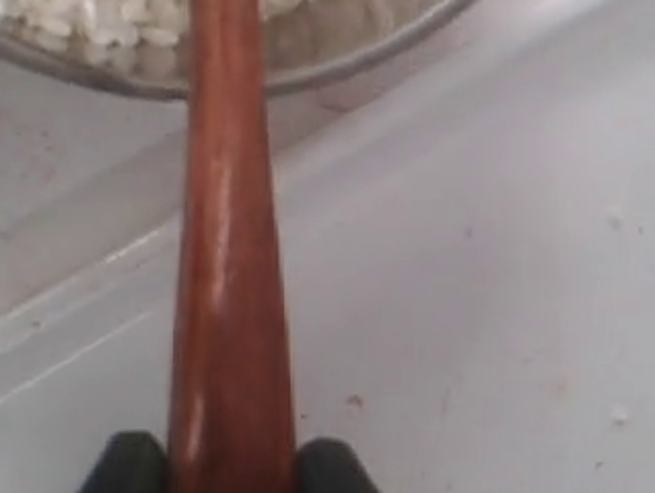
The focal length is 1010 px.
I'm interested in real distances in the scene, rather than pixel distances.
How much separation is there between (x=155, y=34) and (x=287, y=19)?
0.02 meters

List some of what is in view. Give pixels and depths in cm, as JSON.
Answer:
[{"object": "spoon", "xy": [225, 207], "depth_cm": 11.1}]

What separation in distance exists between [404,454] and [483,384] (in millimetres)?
28

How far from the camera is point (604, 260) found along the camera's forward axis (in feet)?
0.92

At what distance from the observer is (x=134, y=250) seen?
8.45 inches

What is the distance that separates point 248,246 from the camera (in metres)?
0.11

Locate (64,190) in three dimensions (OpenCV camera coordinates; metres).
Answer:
(-0.054, -0.012, 0.206)

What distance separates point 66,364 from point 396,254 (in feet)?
0.28

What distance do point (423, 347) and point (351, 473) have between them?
14.9cm

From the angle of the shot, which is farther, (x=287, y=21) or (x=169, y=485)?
(x=287, y=21)

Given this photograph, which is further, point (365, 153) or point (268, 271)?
point (365, 153)

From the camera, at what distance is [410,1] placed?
158 mm

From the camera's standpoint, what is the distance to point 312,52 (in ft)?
0.50

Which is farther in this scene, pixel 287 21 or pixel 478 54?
pixel 478 54

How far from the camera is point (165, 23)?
0.474 ft

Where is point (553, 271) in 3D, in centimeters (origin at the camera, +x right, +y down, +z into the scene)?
(5.9, 0.7, 27.3)

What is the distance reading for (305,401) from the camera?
9.53 inches

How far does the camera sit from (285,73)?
150 mm
